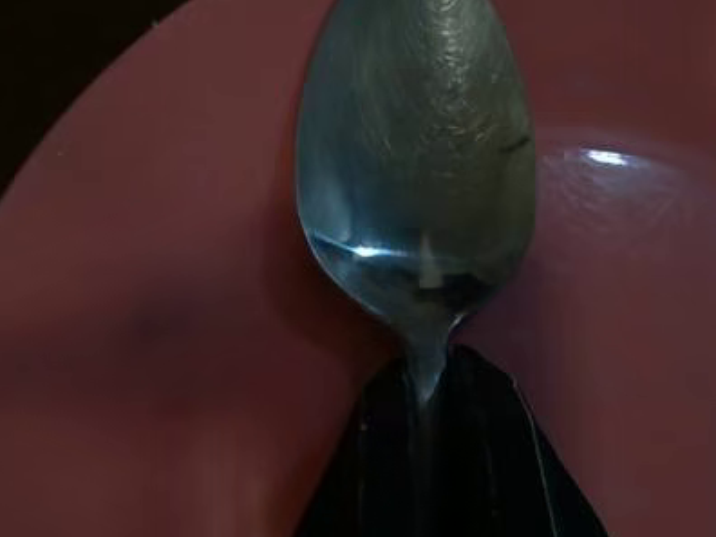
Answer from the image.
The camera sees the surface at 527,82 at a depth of twelve centimetres.
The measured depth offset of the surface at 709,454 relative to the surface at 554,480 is four centimetres.
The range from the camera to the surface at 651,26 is thirteen centimetres.
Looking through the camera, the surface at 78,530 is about ten centimetres away.
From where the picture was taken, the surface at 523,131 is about eleven centimetres away.
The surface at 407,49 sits eleven centimetres from the camera.
